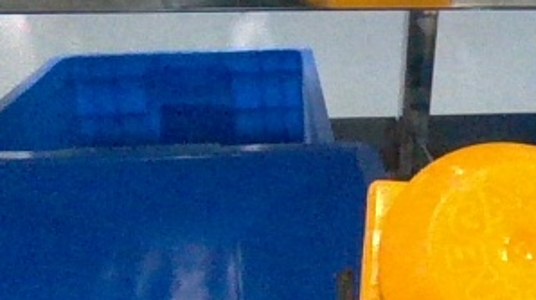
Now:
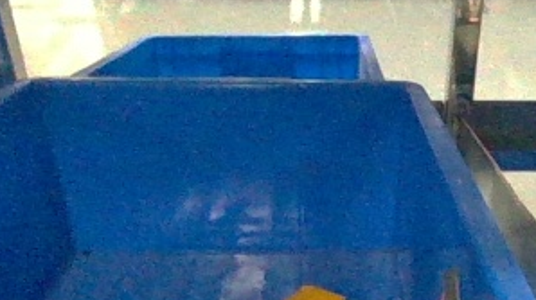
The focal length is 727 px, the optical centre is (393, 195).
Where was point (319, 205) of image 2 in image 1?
[261, 284]
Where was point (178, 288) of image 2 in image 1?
out of view
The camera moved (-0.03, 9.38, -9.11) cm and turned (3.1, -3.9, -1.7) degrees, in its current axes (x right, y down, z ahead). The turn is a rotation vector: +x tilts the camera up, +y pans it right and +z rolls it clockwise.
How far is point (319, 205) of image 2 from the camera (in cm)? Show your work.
Match in image 1: (261, 284)
Lens distortion: small
Corrected for the turn = (261, 284) rotated by (-3.1, 3.9, 1.7) degrees = (308, 320)
Parallax in y = 320 - 205 = 115 px
Pixels from centre = 320 - 195 = 125 px
Depth = (focal length × move down - pixels from centre × move ahead) / parallax = (727 × 9.38 - 125 × (-9.11)) / 115 = (6819.26 - (-1138.75)) / 115 = 7958.01 / 115 = 69.2 cm
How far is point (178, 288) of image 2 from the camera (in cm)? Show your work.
Match in image 1: out of view, so can't triangulate
Depth by eye ≈ 63.9 cm
